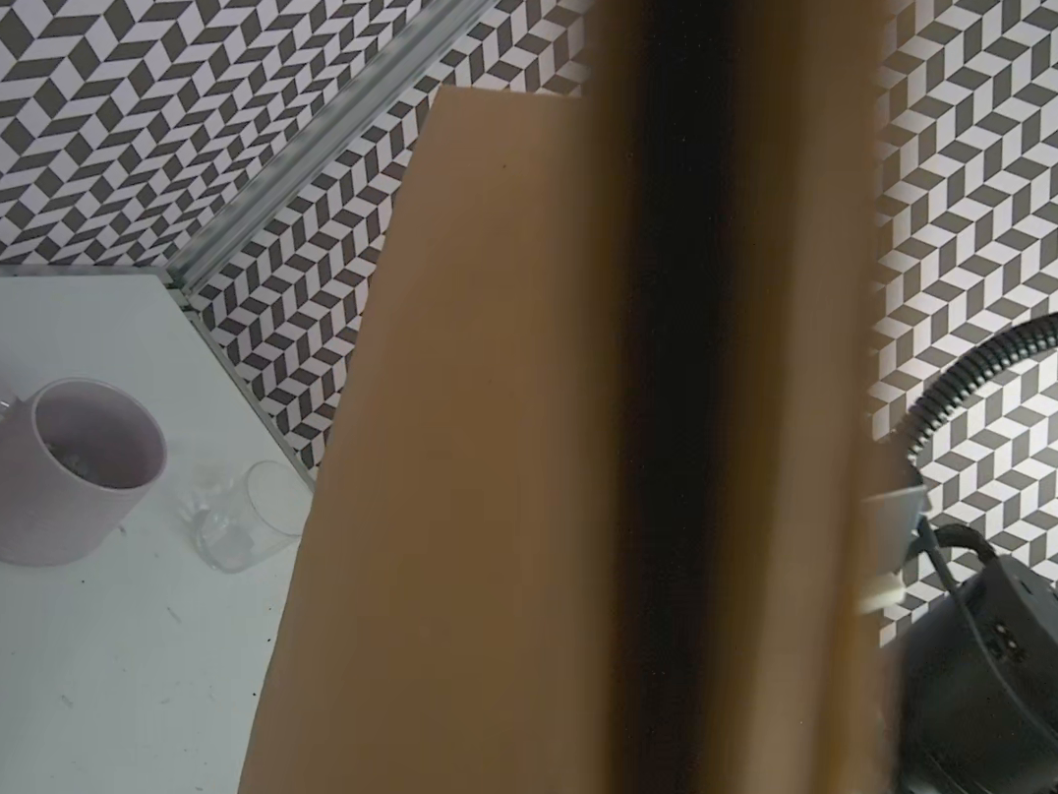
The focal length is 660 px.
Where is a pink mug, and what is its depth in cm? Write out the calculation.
Pixel: (50, 470)
Opposite edges: (35, 567), (38, 389)
Size in the image = sqrt((38 - 35)**2 + (567 - 389)**2) = 178 px
Physical size ~ 11.6 cm
Distance from the camera = focal length * physical size / size in the image = 660 * 11.6 / 178 = 43.0 cm
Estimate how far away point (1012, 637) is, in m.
0.203
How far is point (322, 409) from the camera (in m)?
0.789
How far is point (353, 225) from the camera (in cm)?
75.3
